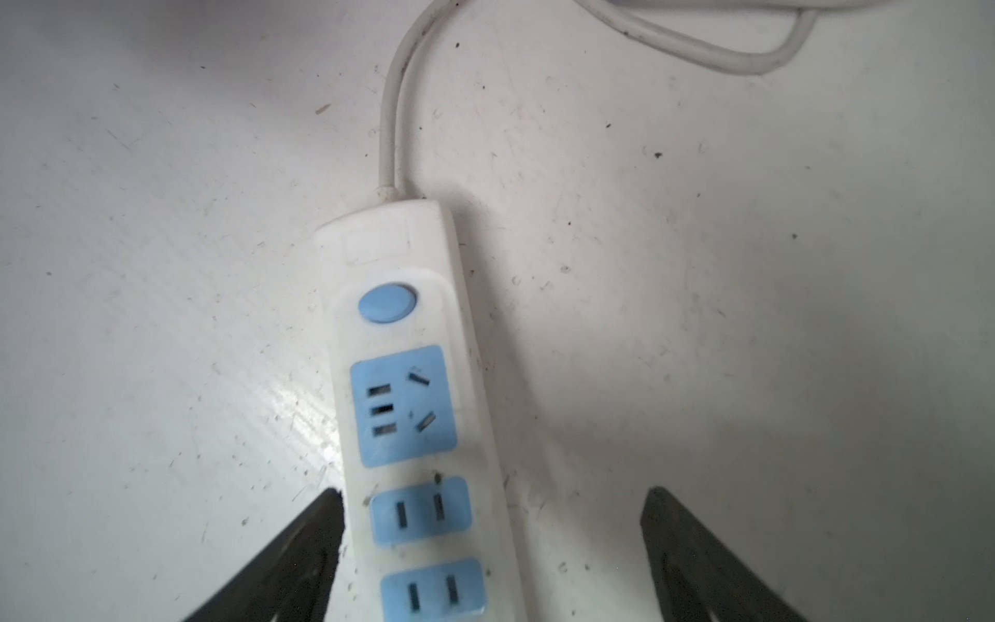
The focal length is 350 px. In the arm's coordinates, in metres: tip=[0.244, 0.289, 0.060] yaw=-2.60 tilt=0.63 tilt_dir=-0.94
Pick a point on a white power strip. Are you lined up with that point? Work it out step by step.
White power strip: at (430, 527)
Going straight down, the gripper lands at: (497, 475)
Error right in the image ≈ -0.023 m
Error up in the image ≈ -0.017 m
Image right, in the arm's axes = (cos(yaw), sin(yaw)) = (cos(-2.60), sin(-2.60)) = (-0.857, -0.516)
Image up, in the arm's axes = (-sin(yaw), cos(yaw)) = (0.516, -0.857)
Move = error right × image right + error up × image up = -0.023 × (-0.857, -0.516) + (-0.017) × (0.516, -0.857) = (0.011, 0.026) m
New position = tip + move = (0.244, 0.289) + (0.011, 0.026) = (0.255, 0.315) m
Length of the move = √(0.011² + 0.026²) = 0.028 m
Lined up (within 0.02 m)? 0.028 ≥ 0.02, so no
